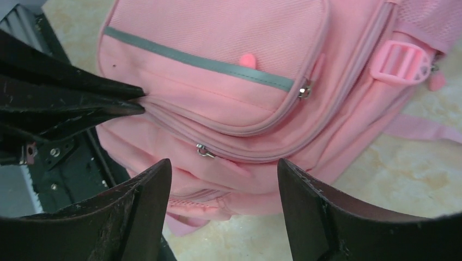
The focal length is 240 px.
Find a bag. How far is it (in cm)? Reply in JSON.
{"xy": [278, 79], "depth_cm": 18.2}
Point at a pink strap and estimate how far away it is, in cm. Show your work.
Pixel: (409, 127)
Edge pixels: (422, 140), (425, 118)
Span in the image = √((425 - 422)² + (140 - 118)²) = 22 px
Real span ≈ 2.3 cm
Depth = focal length · real span / span in the image = 240 · 2.3 / 22 = 25.1 cm
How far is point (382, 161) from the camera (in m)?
0.241
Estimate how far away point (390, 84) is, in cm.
17.0
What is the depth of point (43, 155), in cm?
38.1
